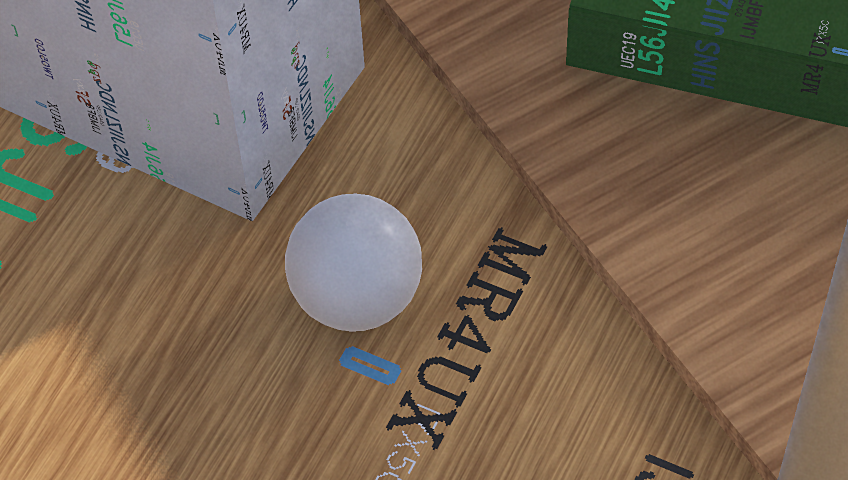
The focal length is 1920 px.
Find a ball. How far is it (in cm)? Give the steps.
Pixel: (353, 262)
Endpoints: (285, 263), (421, 263)
Size in pixels = 421 − 285 = 136 px
True size ≈ 3.9 cm
Distance from the camera = focal length × true size / size in pixels = 1920 × 3.9 / 136 = 55.1 cm
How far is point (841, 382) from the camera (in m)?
0.442
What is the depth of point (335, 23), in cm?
58.5
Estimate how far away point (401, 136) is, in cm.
60.7
